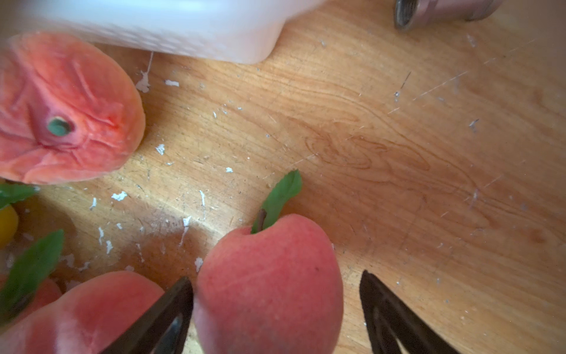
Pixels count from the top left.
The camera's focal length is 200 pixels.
- finger alignment to the metal pipe fitting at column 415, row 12: Right by 3.0 in; up by 4.4 in
- the metal pipe fitting forward distance from tips along the gripper's axis: 2.9 in
